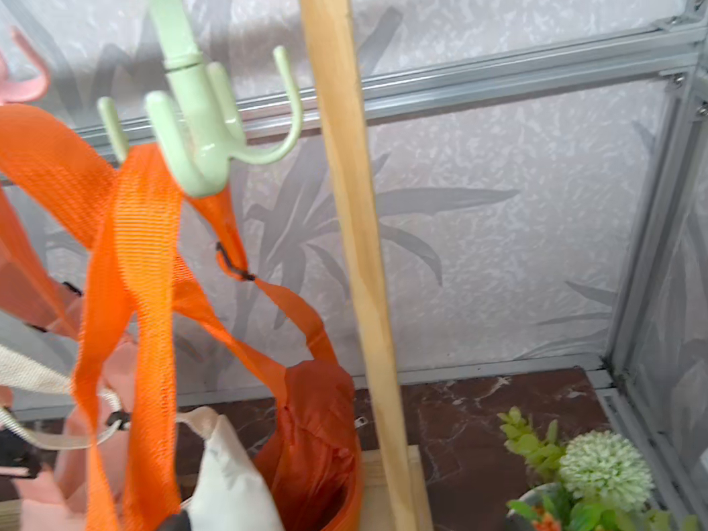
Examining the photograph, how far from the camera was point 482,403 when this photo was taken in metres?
0.611

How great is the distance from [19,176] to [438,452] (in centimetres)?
51.4

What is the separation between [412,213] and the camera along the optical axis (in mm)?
548

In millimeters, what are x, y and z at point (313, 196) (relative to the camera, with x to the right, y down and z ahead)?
(-49, -76, 535)

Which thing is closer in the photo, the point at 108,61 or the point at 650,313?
the point at 108,61

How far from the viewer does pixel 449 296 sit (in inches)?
24.38

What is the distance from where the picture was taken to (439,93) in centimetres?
43.8

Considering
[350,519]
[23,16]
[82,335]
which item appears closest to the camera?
[82,335]

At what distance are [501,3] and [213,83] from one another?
0.345m

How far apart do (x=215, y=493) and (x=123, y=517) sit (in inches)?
6.65

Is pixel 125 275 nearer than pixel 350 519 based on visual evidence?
Yes

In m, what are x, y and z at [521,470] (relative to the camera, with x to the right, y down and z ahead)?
(0.195, 0.225, 0.535)

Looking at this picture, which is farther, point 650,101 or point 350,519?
point 650,101

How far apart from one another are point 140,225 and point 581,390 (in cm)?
60.0

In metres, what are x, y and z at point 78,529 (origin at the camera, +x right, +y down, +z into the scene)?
(-0.225, 0.200, 0.356)

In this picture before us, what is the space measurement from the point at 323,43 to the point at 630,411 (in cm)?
63.7

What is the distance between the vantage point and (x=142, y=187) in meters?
0.180

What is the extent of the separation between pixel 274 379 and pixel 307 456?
0.082 meters

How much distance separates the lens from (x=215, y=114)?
18.1 cm

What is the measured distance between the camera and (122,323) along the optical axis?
0.184 metres

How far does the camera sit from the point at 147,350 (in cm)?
18.2

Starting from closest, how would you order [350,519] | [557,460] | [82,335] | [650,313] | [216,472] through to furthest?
[82,335] < [216,472] < [350,519] < [557,460] < [650,313]

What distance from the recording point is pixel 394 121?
48.6 cm
